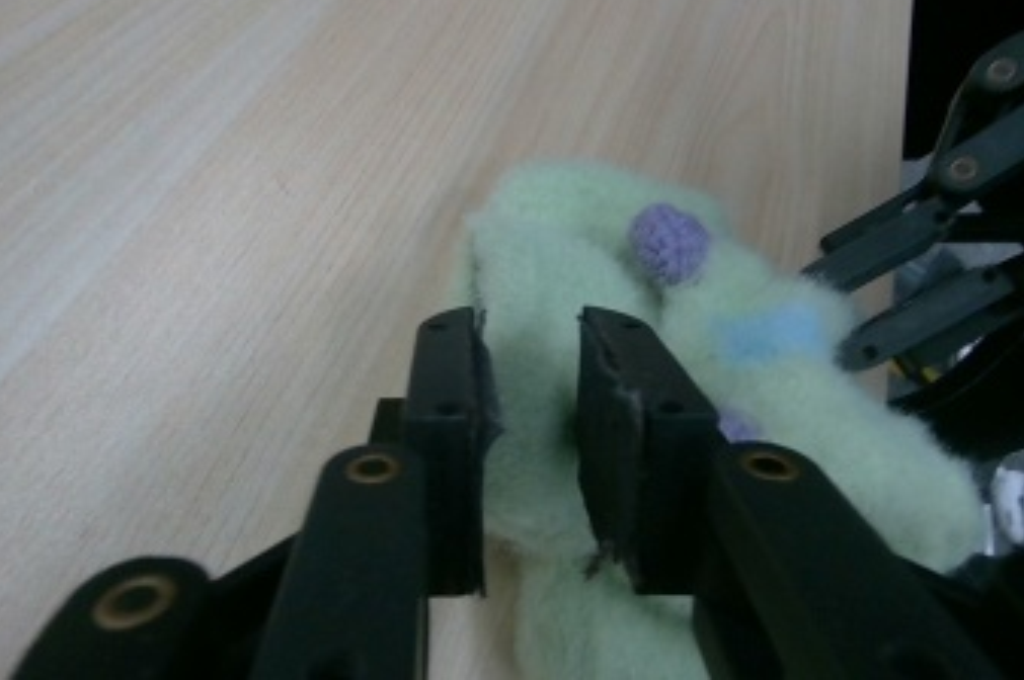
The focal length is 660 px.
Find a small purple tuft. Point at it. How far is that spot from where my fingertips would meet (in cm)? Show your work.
Where the fingertips would meet: pixel (537, 353), depth ≈ 11.2 cm
Small purple tuft: pixel (666, 232), depth ≈ 11.6 cm
Ahead = object depth − fingertip depth = 11.6 − 11.2 = 0.4 cm
Right of the fingertips ≈ 2.3 cm
Down from the fingertips ≈ -2.1 cm
Total distance = √(ahead² + right² + down²) = √(0.4² + 2.3² + (-2.1)²) = 3.1 cm
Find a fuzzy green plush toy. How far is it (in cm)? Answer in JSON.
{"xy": [591, 235], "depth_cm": 12.9}
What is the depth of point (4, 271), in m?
0.122
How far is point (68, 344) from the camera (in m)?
0.121
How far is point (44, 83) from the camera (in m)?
0.140
